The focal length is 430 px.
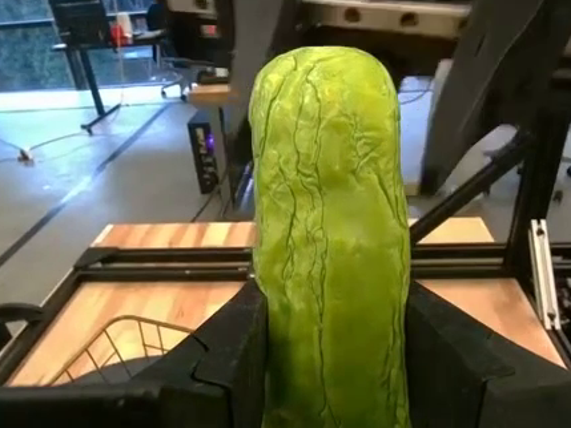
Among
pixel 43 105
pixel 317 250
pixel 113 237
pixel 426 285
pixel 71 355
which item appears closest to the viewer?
pixel 317 250

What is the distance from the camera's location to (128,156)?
12.270 feet

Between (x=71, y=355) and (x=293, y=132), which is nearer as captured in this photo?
(x=293, y=132)

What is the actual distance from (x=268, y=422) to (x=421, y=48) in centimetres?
14.7

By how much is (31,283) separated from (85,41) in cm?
314.0

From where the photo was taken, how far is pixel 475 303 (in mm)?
637

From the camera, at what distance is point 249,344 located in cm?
7.6

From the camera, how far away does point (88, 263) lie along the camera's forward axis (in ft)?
2.538

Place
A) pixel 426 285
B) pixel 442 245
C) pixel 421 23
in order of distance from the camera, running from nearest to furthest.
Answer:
pixel 421 23
pixel 426 285
pixel 442 245

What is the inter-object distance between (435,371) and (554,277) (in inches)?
28.15

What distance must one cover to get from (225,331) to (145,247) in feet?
2.617

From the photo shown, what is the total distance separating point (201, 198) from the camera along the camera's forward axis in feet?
9.627

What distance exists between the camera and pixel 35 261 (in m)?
2.392

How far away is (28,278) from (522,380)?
261.9 centimetres

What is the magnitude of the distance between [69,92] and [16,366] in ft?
17.052

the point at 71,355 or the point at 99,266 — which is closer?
the point at 71,355

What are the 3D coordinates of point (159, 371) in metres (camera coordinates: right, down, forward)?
(-0.018, 0.023, 0.062)

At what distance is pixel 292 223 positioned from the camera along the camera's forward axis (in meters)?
0.093

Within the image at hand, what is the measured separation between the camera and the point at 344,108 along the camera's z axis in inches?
3.64

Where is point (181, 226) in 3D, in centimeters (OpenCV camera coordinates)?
(-21.5, 2.7, 89.0)

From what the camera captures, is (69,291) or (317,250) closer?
(317,250)

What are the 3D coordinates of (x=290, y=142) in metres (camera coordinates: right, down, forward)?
(0.001, -0.015, 0.094)

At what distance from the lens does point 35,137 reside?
4.309 metres
